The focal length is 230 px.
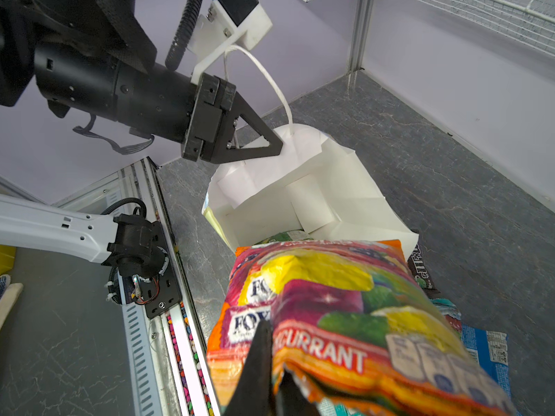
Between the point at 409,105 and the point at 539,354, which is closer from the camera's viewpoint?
the point at 539,354

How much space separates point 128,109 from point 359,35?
0.767m

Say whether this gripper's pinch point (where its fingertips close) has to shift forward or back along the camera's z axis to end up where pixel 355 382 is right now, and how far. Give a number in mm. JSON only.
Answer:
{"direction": "back", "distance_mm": 35}

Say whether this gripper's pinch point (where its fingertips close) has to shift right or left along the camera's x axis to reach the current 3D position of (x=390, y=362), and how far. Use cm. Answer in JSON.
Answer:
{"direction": "right", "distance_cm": 3.3}

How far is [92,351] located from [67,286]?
0.158 metres

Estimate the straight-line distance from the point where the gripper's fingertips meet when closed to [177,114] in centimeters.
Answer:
16.8

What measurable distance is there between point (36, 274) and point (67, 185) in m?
0.216

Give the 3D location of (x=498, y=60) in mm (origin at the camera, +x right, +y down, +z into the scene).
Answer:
(436, -271, 471)

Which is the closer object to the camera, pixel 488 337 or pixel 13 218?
pixel 13 218

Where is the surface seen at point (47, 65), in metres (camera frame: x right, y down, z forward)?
(-0.147, -0.085, 0.140)

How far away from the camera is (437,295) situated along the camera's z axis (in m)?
0.421

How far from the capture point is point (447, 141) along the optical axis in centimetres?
59.1

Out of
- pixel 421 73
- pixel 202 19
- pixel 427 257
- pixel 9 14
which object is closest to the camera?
pixel 9 14

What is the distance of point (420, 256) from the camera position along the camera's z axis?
446mm

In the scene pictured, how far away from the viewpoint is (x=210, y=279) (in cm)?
47.9

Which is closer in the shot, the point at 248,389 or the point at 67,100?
the point at 248,389

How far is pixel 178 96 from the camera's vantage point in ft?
0.599

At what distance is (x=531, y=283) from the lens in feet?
1.412

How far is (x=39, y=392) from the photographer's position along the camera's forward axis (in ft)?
1.335

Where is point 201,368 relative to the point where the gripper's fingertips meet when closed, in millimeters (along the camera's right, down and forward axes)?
(-132, 214, 314)

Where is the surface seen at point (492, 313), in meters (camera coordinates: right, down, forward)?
(0.361, 0.166, 0.413)

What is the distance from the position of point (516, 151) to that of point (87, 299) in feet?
3.095

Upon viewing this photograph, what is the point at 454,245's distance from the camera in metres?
0.472

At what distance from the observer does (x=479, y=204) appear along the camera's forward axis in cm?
50.7

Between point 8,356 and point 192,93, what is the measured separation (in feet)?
2.061

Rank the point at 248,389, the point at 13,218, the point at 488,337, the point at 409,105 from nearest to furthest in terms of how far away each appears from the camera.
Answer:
1. the point at 248,389
2. the point at 13,218
3. the point at 488,337
4. the point at 409,105

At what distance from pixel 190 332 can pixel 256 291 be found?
0.421m
